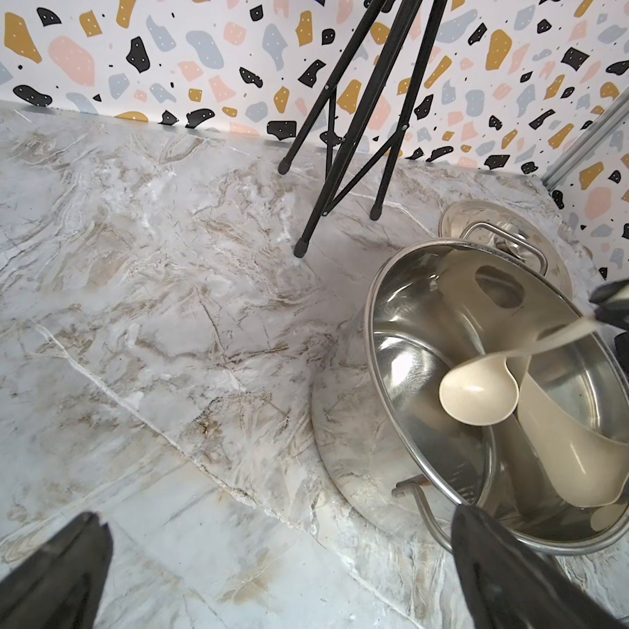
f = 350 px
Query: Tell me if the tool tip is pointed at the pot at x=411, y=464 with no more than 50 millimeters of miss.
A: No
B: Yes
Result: A
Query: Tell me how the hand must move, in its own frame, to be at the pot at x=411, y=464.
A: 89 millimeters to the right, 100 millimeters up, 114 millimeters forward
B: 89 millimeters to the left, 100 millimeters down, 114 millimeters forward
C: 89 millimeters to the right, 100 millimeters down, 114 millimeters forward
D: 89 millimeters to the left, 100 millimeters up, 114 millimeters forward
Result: C
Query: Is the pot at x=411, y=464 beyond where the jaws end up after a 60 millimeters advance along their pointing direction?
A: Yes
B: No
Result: A
